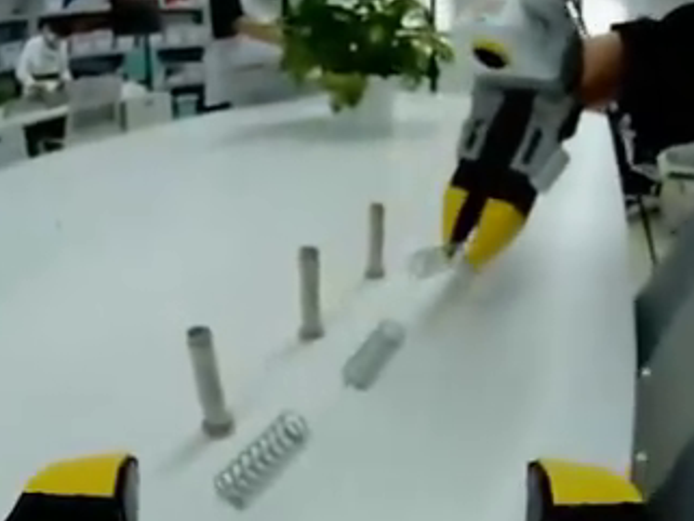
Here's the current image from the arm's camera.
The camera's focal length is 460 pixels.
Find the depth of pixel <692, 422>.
18.5 cm.
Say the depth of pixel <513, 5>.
23.1 cm.
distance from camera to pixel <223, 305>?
32.8 cm.
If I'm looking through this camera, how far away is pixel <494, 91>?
30.2 cm.
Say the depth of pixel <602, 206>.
54.4 cm.
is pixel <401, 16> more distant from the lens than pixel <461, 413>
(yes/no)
Yes.
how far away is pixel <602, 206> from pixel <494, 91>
34.2 cm.
